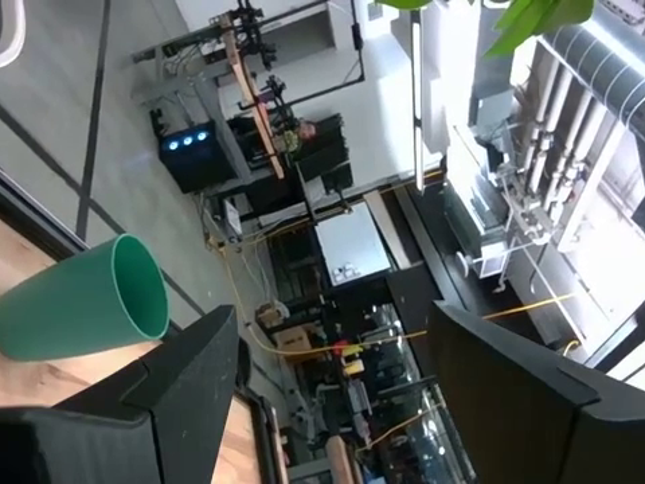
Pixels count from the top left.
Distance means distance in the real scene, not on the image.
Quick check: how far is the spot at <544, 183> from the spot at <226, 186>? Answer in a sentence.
Measured point to point, the spot at <544, 183> and the spot at <226, 186> are 3.07 m apart.
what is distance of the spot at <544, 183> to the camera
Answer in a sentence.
The distance between the lens and the spot at <544, 183> is 4.38 m.
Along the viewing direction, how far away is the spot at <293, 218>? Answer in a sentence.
From the viewpoint of this photo, the spot at <293, 218> is 5.02 m away.
